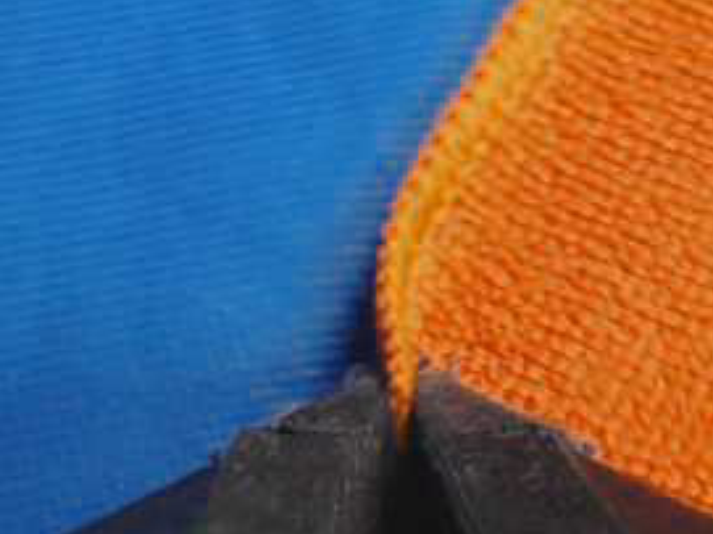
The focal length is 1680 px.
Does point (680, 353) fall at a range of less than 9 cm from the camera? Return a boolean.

false

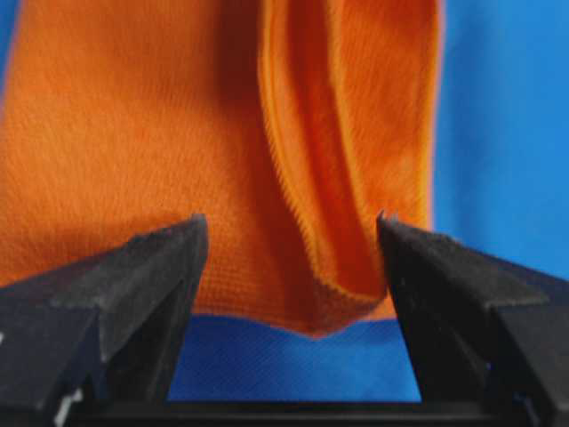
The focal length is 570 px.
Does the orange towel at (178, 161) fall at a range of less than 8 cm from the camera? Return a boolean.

false

